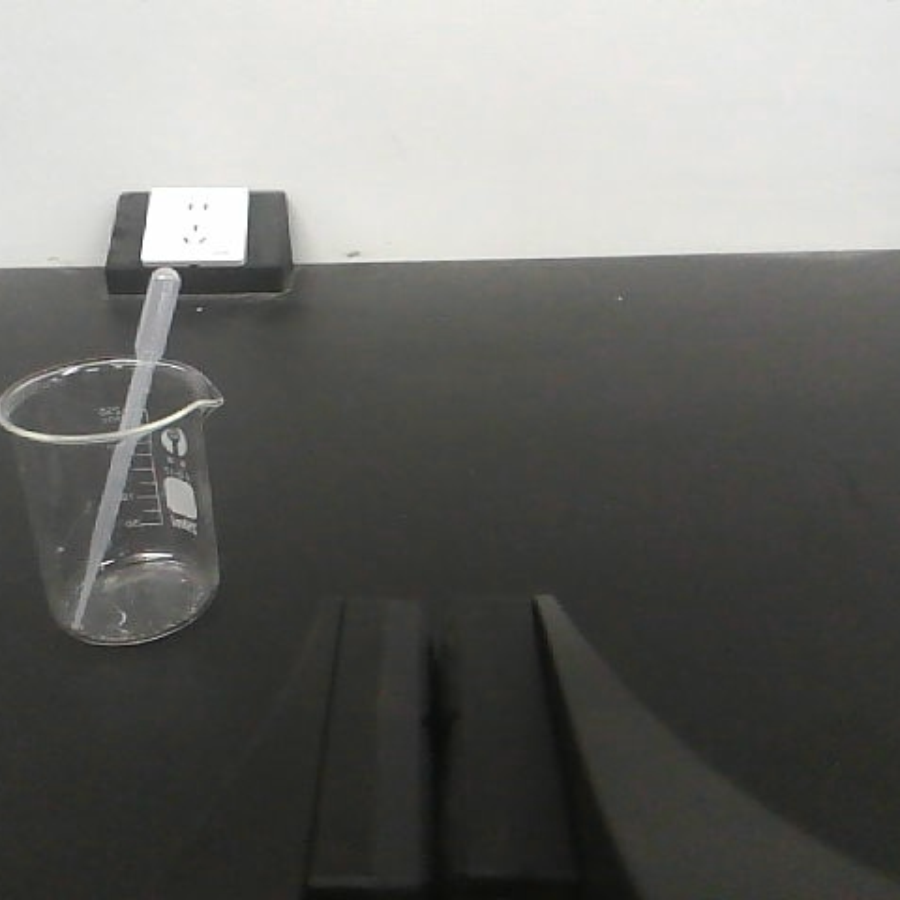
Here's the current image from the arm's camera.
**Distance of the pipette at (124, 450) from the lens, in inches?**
Around 13.2in.

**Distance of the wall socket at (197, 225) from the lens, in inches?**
Around 31.8in.

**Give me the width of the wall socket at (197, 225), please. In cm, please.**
Close to 8.7cm.

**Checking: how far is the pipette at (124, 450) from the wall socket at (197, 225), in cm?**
roughly 51.6cm

